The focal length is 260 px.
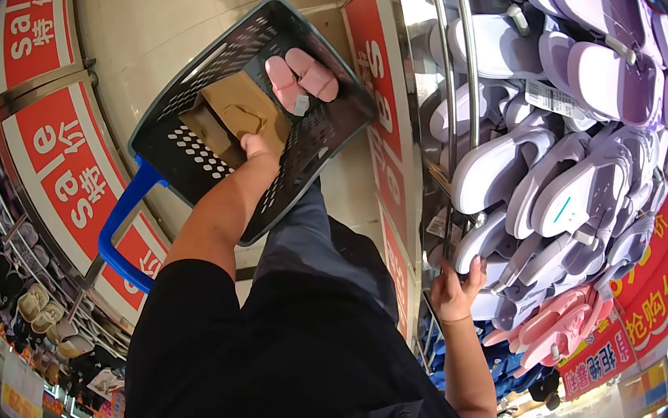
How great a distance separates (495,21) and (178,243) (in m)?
0.479

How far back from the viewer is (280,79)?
82.8 centimetres

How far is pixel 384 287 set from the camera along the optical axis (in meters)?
0.628

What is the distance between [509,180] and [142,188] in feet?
2.101

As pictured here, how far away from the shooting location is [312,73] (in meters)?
0.786

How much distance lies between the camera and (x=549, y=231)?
22.9 cm

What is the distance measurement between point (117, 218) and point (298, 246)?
37.8cm

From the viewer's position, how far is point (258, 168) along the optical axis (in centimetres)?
44.6

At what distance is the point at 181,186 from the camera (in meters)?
0.499

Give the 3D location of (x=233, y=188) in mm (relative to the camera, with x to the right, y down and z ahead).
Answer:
(-156, -32, 376)

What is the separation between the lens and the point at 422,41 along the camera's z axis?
0.286m

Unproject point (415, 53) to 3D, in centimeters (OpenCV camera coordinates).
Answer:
(11.4, -21.6, 29.4)

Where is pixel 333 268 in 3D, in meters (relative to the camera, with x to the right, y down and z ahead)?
(-0.001, 0.128, 0.538)

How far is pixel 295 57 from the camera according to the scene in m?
0.778

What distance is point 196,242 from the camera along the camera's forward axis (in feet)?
0.892
